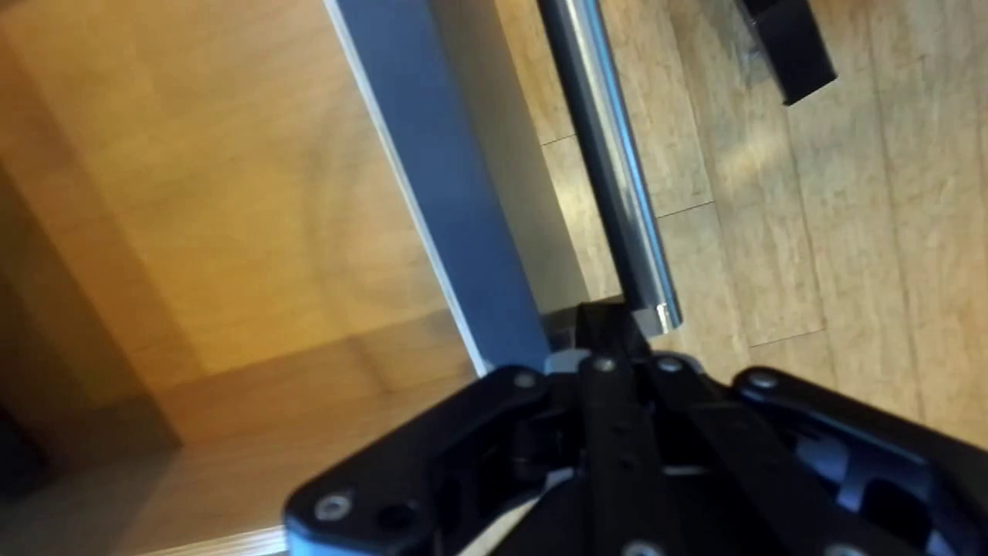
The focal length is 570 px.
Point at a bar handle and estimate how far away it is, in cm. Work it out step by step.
Position in the image: (610, 169)
Edge pixels: (587, 171), (638, 157)
Span in the image = sqrt((638 - 587)^2 + (171 - 157)^2) = 53 px
Physical span ≈ 1.4 cm
Depth = focal length * physical span / span in the image = 570 * 1.4 / 53 = 15.1 cm
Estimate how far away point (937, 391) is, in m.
1.017
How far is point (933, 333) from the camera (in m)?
0.991
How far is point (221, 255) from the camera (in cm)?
27.3
